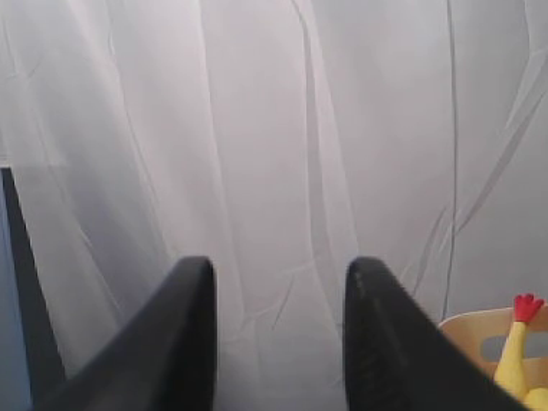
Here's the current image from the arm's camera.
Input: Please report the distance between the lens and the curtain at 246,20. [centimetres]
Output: roughly 79.6 cm
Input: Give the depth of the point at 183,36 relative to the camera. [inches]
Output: roughly 32.0 in
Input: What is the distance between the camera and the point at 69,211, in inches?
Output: roughly 36.9 in
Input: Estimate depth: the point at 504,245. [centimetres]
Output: roughly 84.7 cm
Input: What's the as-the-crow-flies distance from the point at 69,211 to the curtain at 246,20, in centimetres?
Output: roughly 35.2 cm
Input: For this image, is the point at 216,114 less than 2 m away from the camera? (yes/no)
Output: yes
